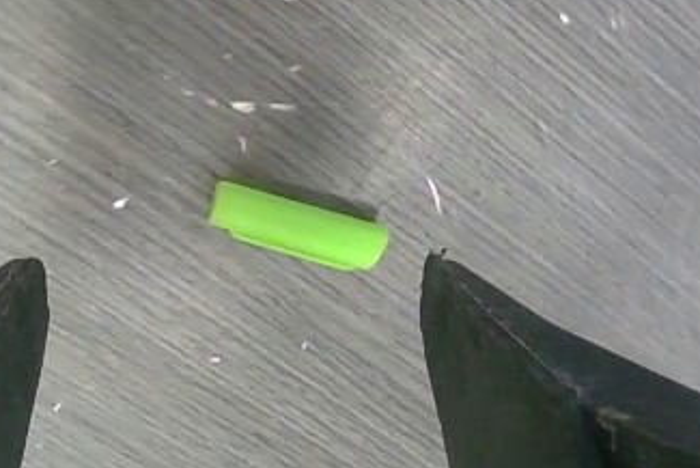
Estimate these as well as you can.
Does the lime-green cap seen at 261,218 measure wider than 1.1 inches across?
Nope.
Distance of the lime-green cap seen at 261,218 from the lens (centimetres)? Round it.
About 20 centimetres.
